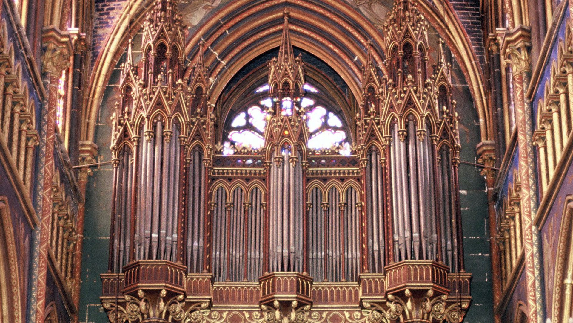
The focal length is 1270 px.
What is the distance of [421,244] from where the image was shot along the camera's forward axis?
80.1 ft

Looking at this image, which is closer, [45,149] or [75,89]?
[45,149]

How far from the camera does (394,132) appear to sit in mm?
25781

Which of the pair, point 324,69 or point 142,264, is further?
point 324,69

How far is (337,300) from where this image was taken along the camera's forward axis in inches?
978

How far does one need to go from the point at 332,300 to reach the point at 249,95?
745cm

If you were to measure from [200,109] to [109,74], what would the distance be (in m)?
2.87

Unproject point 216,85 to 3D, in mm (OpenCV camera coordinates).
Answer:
(-1604, -1748, 29188)

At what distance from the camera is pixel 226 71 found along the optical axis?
2930cm

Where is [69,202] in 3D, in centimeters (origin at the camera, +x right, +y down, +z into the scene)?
(-437, 82, 2566)

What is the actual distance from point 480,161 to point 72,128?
8667mm

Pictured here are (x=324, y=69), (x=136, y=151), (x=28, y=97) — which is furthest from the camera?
(x=324, y=69)

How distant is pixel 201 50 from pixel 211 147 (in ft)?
8.76

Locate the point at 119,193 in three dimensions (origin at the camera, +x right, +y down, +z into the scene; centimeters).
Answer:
(-333, 63, 2542)

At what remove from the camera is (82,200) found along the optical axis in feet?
87.5

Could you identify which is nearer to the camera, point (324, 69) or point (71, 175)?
point (71, 175)

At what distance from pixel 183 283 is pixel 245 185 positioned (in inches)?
105

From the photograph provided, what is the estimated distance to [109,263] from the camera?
2475 cm

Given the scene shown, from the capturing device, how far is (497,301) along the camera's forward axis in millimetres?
25719

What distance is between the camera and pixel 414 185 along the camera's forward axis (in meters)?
25.0

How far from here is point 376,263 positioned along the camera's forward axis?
2480cm

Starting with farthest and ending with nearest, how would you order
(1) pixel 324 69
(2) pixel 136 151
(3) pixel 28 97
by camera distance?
(1) pixel 324 69 → (2) pixel 136 151 → (3) pixel 28 97

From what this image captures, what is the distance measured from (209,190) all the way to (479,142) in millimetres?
6027
